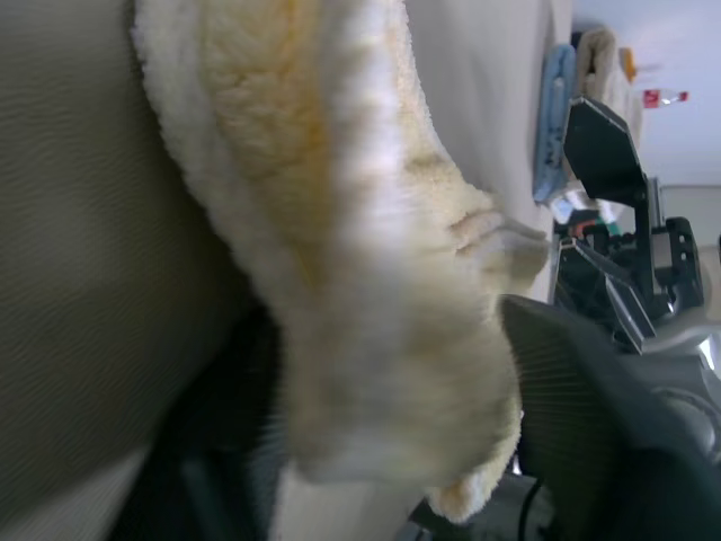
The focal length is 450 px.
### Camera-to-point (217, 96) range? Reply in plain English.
Approximately 2.5 in.

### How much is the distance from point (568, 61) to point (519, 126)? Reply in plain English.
About 5.4 in apart.

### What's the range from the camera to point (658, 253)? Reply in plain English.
The depth is 8.5 in.

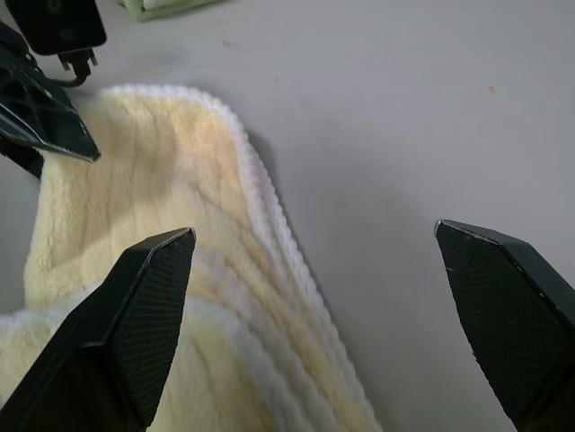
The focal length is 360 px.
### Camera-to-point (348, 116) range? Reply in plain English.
Approximately 9.1 in.

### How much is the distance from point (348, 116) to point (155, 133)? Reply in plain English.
About 4.7 in apart.

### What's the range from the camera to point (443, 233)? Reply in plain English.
The depth is 3.9 in.

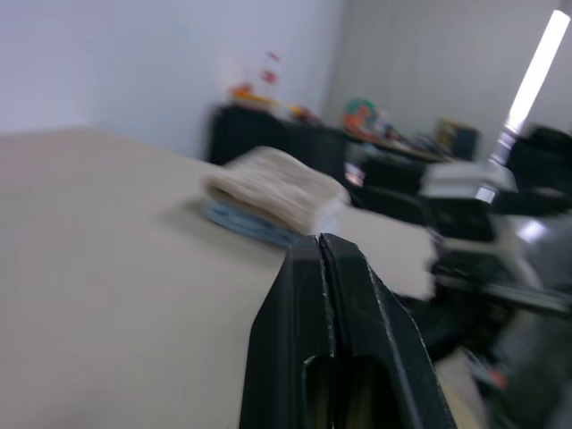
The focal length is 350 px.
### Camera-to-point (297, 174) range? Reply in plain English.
Approximately 20.3 in.

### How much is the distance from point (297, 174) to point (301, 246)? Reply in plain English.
About 17.1 in apart.

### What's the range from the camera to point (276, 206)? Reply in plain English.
The depth is 17.7 in.

